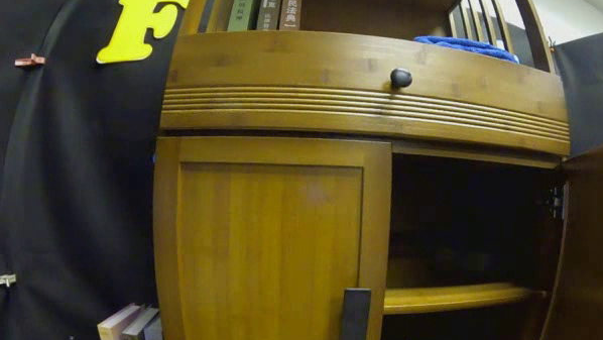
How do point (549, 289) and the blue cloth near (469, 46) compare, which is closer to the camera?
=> point (549, 289)
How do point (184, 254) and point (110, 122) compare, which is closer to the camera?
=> point (184, 254)
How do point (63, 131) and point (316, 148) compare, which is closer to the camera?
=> point (316, 148)
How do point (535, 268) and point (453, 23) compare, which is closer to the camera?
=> point (535, 268)
